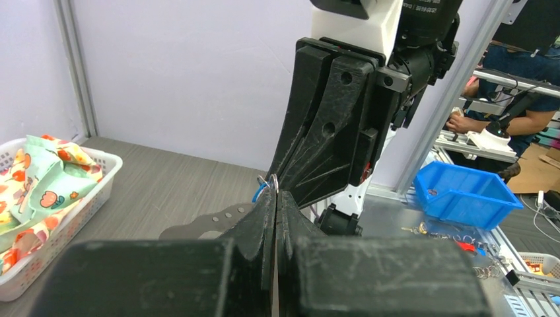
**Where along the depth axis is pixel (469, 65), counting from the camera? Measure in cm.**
The depth is 68.6 cm.

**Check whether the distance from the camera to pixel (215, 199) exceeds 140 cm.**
no

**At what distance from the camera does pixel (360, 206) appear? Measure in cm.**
The depth is 57.4 cm.

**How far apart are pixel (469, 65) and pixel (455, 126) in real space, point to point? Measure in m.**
Looks like 0.738 m.

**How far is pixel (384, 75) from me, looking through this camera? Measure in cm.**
Roughly 17.0 cm.

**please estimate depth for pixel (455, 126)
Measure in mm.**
Looks like 1325 mm.

